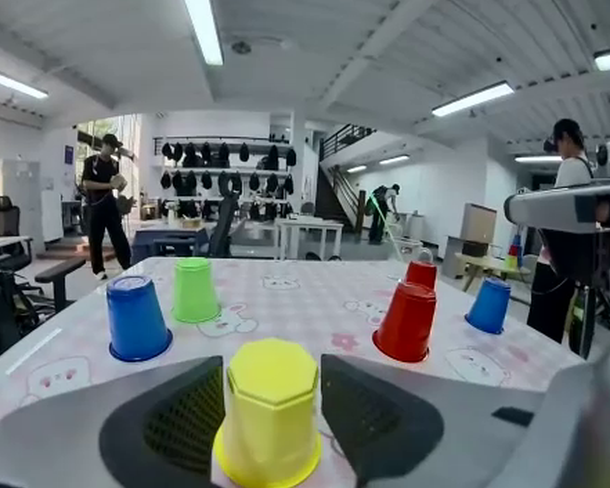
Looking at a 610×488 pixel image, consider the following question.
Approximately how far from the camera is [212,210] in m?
2.915

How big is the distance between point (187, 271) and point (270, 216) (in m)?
2.918

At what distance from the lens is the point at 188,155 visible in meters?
2.631

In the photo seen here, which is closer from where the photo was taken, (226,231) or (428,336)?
(428,336)

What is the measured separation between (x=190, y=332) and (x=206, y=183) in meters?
2.974

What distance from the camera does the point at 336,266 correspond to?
0.595 metres

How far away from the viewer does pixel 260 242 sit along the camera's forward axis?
372.4 cm

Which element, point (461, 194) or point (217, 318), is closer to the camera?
point (217, 318)

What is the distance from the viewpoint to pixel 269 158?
3.000 metres

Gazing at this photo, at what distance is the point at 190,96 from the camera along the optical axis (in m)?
2.836

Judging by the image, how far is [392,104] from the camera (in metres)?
3.346

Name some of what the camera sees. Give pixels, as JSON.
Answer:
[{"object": "yellow cup", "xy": [271, 420]}]

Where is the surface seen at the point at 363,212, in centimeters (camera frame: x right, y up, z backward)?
(157.4, 86.1, -567.8)

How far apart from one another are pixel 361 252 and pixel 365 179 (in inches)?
140.79

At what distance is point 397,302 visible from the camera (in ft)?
0.748

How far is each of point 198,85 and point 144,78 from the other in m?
0.826

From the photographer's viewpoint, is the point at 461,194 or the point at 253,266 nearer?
the point at 253,266

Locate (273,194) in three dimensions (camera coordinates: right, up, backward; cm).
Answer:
(-47.5, 76.9, -315.3)
